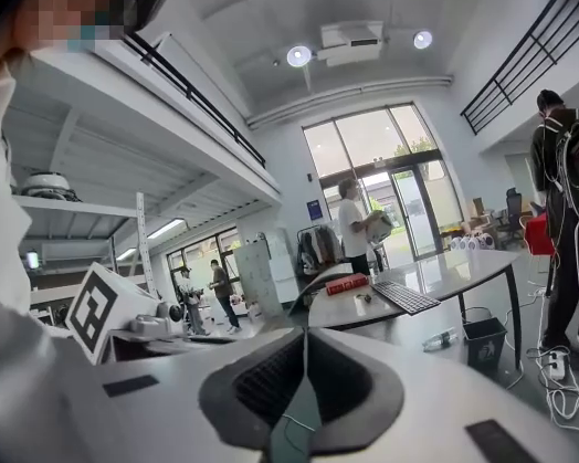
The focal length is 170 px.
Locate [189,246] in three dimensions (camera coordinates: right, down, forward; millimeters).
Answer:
(-3379, 472, 5243)

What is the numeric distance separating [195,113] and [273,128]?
3443 mm

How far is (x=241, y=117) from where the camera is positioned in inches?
153.65

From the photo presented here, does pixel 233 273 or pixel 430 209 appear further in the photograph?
pixel 233 273

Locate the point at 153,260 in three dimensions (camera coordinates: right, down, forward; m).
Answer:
(-4.940, 0.930, 5.136)

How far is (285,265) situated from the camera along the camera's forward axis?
3501 mm

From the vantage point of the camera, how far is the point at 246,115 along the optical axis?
4006 millimetres

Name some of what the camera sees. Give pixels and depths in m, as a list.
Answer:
- keyboard (404, 297): 0.543 m
- red book (347, 284): 0.956 m

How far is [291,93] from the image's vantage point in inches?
163.13

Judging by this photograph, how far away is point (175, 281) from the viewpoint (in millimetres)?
5161

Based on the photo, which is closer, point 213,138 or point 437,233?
point 213,138

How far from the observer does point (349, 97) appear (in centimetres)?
379.6

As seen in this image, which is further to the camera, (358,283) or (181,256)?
(181,256)

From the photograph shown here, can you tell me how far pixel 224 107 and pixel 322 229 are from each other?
3.38 m

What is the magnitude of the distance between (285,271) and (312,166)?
2636mm

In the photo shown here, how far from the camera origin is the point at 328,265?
10.910 ft

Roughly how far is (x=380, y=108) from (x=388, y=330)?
5.86m

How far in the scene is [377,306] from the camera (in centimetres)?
59.3
